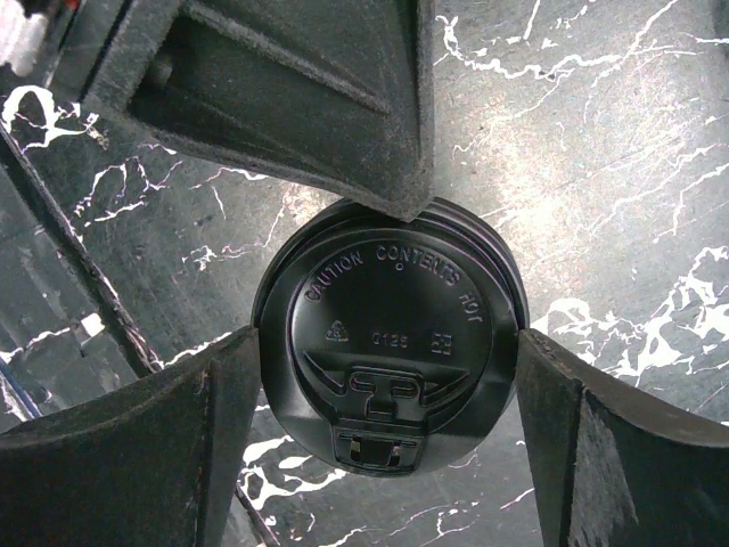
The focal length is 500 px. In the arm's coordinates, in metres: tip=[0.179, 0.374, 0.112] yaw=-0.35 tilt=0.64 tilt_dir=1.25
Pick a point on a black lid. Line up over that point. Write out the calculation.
Black lid: at (390, 304)
Spot straight below the gripper: (387, 336)
Error right in the image ≈ 0.001 m
Error up in the image ≈ 0.012 m
Image right, in the arm's axes = (cos(yaw), sin(yaw)) = (cos(-0.35), sin(-0.35)) = (0.939, -0.343)
Image up, in the arm's axes = (-sin(yaw), cos(yaw)) = (0.343, 0.939)
Move = error right × image right + error up × image up = 0.001 × (0.939, -0.343) + 0.012 × (0.343, 0.939) = (0.005, 0.011) m
Target = tip + move = (0.179, 0.374) + (0.005, 0.011) = (0.184, 0.385) m
Length of the move = √(0.005² + 0.011²) = 0.012 m
Lined up already (within 0.02 m)? 0.012 < 0.02, so yes
